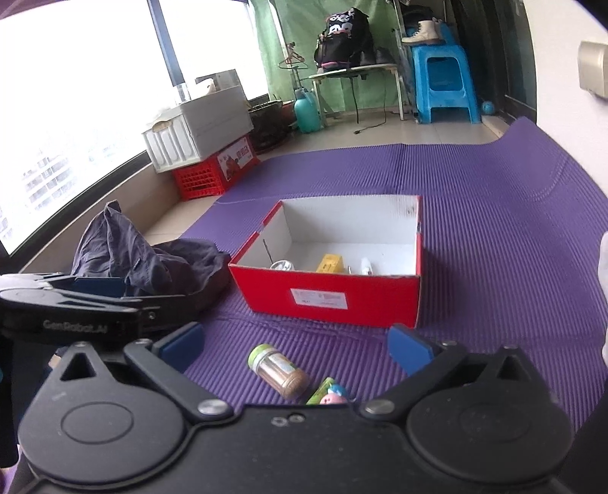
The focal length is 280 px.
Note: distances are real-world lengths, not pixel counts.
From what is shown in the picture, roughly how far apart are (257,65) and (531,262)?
212.0 cm

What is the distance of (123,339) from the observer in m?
0.123

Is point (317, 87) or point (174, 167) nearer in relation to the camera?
point (174, 167)

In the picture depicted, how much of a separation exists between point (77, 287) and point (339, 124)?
1.637m

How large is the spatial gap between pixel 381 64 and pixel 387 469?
5.222ft

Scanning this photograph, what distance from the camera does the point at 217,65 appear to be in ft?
4.599

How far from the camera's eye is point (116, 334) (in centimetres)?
12.0

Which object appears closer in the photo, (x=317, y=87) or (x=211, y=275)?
(x=211, y=275)

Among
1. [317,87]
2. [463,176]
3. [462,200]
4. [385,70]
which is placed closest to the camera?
[462,200]

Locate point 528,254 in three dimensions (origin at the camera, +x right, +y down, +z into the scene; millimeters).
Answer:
(437, -10, 410)

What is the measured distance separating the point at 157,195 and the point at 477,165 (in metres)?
1.183

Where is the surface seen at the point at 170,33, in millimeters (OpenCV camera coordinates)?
(-670, -1179, 1003)

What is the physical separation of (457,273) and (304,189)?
1.786ft

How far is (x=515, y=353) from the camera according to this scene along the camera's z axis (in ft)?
0.232

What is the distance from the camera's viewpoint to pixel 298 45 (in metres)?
1.418

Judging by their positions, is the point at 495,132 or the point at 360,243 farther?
the point at 495,132

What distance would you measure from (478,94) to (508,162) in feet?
2.640

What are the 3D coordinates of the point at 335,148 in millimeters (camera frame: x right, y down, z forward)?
(153, -465, 1119)

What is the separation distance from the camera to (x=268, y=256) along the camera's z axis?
0.531m

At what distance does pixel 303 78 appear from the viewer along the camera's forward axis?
1.500m

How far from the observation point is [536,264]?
1.262 ft

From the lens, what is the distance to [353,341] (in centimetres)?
39.4

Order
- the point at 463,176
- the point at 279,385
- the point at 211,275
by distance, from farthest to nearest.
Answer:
the point at 463,176, the point at 211,275, the point at 279,385
